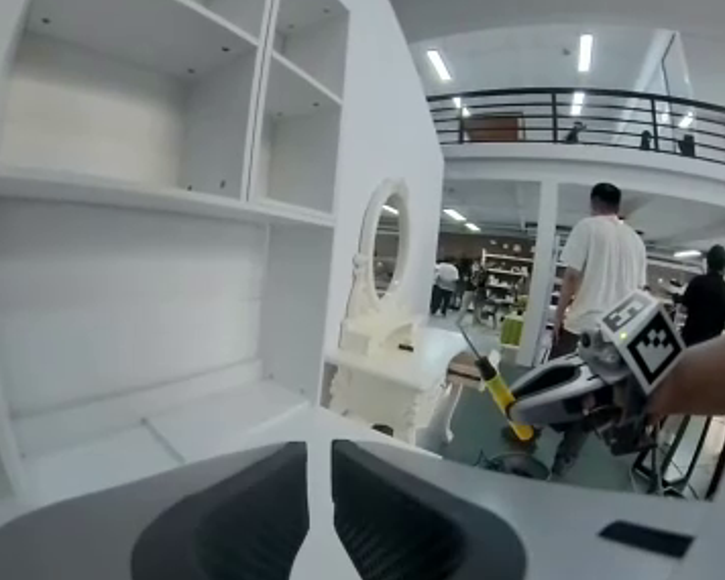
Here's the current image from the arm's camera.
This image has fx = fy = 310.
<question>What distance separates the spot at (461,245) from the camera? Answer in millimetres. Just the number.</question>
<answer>6251</answer>
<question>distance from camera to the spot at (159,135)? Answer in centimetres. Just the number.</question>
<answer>55.0</answer>
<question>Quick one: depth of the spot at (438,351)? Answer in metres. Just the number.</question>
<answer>1.552</answer>
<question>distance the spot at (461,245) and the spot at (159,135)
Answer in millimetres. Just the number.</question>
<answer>6239</answer>
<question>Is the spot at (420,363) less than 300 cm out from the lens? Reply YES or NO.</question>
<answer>YES</answer>
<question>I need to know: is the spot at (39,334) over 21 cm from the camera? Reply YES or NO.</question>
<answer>YES</answer>
